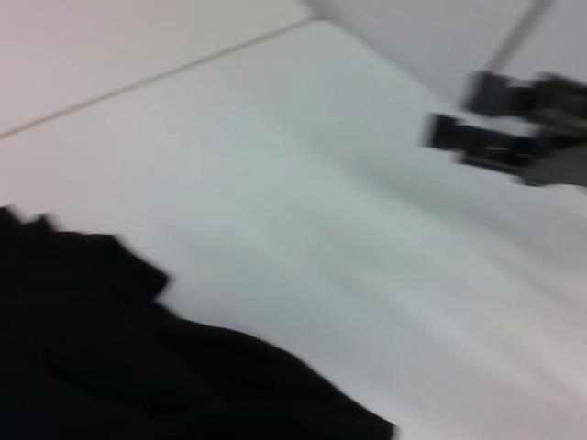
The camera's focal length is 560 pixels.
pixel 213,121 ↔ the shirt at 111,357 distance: 220 millimeters
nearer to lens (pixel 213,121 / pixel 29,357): Pixel 29,357
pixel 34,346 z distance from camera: 265 millimeters
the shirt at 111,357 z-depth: 274 millimeters
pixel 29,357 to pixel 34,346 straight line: 6 millimeters
